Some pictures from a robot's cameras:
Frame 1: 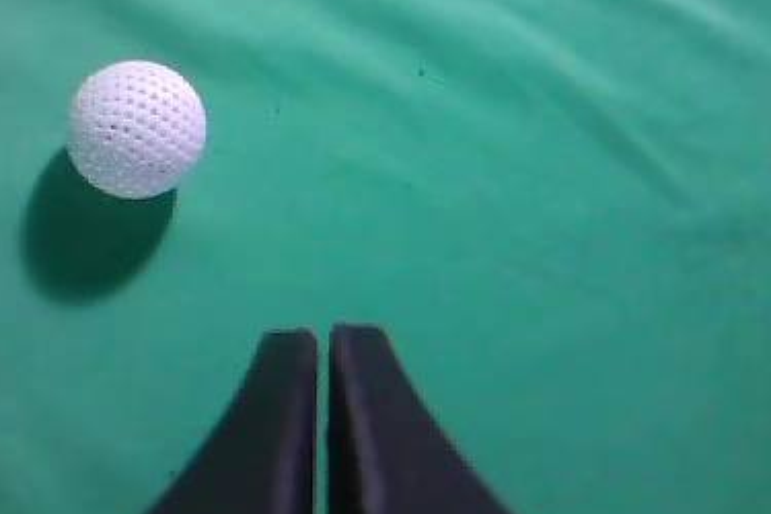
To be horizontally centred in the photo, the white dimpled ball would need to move right.
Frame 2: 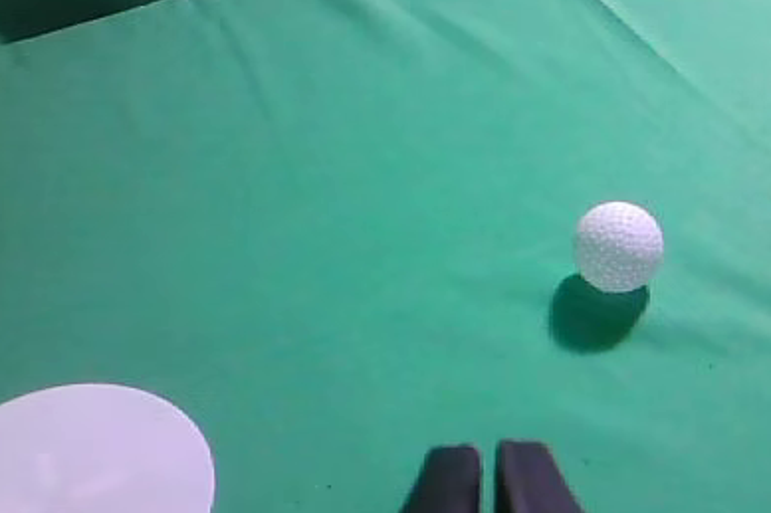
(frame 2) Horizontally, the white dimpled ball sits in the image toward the right.
